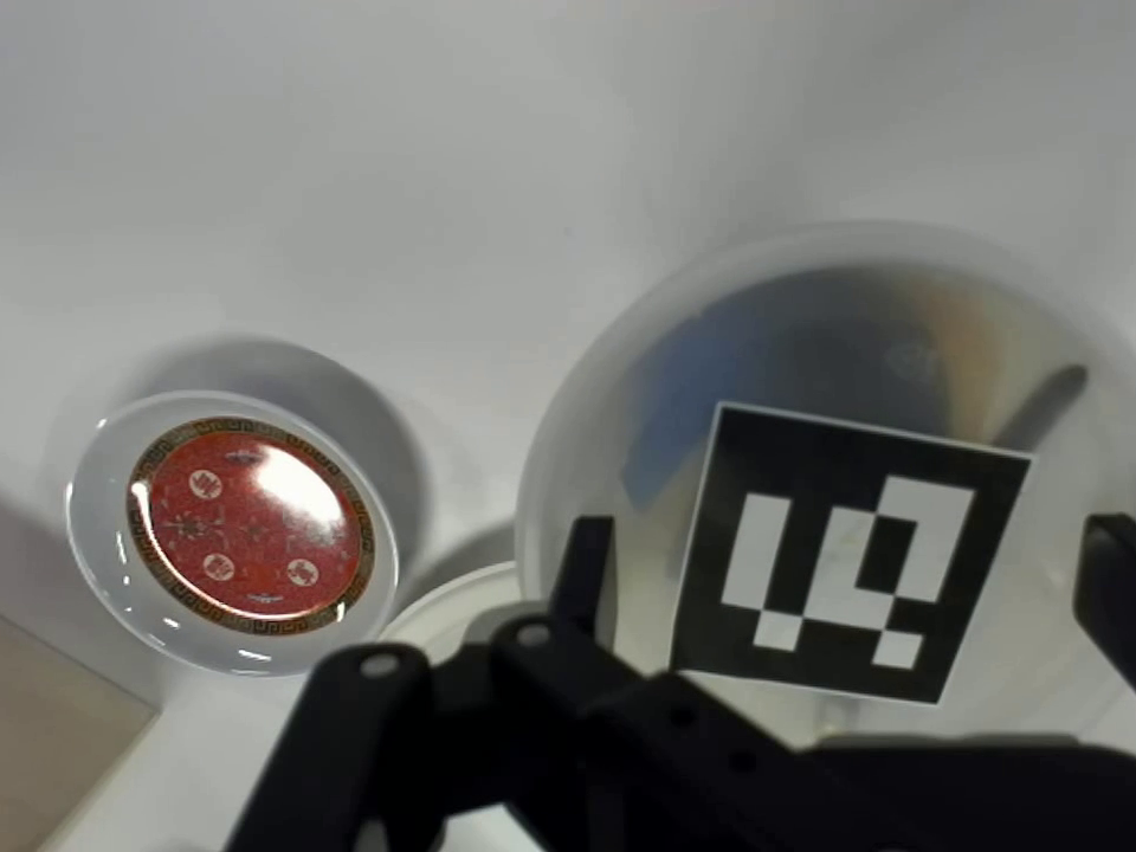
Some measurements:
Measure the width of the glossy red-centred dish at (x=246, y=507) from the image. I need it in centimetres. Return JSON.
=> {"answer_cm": 6.8}
